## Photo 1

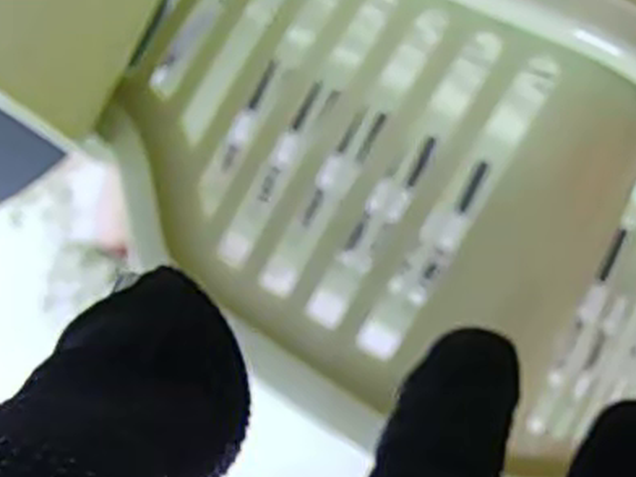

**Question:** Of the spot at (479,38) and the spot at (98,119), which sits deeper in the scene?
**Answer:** The spot at (98,119)

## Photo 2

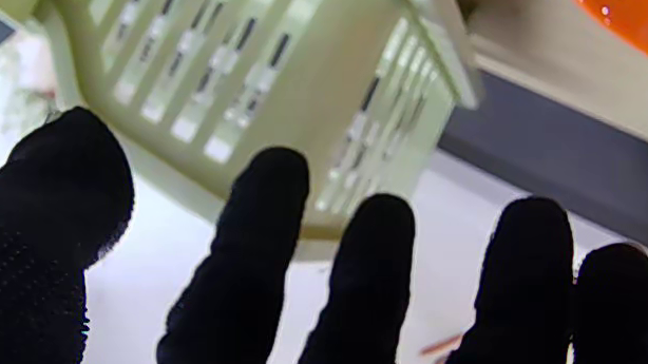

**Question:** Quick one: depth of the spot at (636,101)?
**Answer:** Around 45.6 cm

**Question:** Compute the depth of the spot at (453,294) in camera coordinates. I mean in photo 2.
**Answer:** Around 63.4 cm

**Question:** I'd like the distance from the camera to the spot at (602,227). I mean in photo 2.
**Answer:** Around 58.6 cm

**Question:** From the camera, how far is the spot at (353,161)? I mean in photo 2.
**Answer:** Around 30.5 cm

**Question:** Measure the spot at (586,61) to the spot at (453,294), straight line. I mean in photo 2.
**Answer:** Around 29.7 cm

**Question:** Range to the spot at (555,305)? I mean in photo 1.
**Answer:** Around 25.5 cm

